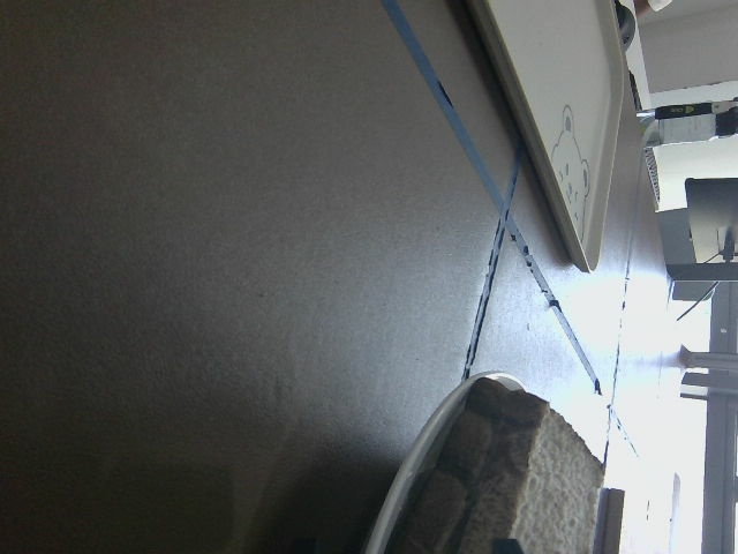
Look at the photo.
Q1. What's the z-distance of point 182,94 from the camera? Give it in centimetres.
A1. It's roughly 14.1 cm from the lens.

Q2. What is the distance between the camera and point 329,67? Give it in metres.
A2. Looks like 0.190 m.

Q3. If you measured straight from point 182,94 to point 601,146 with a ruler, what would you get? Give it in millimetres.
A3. Best guess: 496 mm.

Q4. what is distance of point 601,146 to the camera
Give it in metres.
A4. Looks like 0.539 m.

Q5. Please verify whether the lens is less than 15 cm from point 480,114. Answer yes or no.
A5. no

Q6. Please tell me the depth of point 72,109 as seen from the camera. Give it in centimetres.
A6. That's 11.8 cm.

